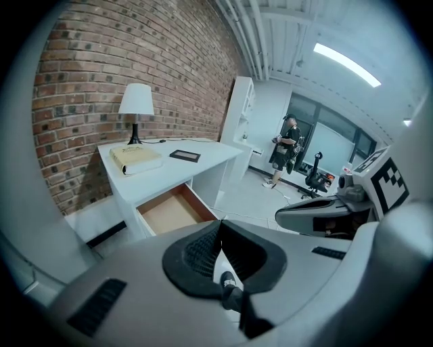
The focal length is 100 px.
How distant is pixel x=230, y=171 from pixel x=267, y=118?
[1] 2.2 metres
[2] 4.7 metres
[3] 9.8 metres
1
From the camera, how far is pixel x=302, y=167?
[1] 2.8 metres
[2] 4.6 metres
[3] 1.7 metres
1
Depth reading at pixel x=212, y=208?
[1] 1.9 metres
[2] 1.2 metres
2
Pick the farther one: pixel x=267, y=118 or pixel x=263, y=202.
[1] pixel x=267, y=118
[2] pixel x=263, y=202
1
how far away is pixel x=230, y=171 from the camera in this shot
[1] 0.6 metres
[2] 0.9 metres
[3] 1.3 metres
3
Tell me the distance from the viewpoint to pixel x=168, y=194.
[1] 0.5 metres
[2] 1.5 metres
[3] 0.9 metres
1
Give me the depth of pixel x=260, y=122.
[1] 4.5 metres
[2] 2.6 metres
2
